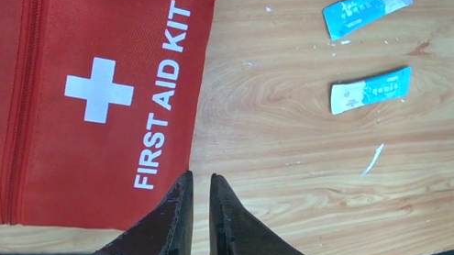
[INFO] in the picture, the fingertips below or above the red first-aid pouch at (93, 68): below
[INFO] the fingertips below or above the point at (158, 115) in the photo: below
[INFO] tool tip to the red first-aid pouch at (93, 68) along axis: 8.4 centimetres
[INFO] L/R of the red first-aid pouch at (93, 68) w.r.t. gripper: left
